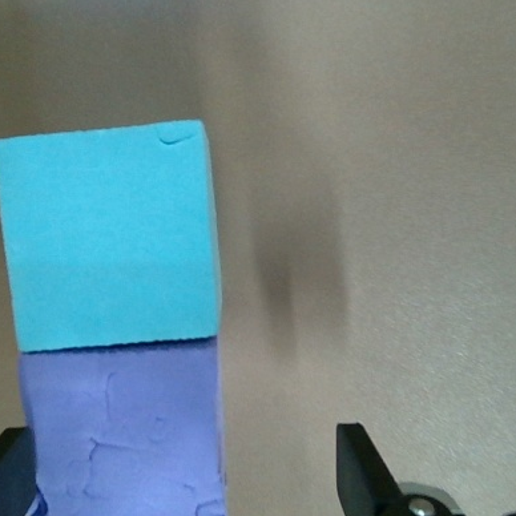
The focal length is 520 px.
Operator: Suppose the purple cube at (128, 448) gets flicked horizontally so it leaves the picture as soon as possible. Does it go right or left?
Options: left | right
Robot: left
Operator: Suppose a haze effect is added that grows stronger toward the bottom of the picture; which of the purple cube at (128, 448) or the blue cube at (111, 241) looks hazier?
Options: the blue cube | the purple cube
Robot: the purple cube
